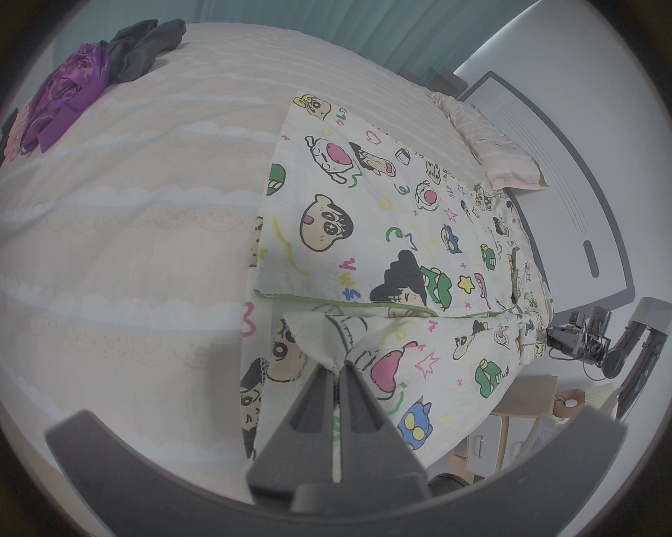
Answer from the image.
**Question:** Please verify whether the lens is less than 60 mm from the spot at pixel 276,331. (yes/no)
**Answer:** No.

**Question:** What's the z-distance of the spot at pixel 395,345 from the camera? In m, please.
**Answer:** 0.104

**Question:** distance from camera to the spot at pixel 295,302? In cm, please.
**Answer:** 10.3

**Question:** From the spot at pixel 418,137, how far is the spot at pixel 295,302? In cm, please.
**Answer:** 39.2

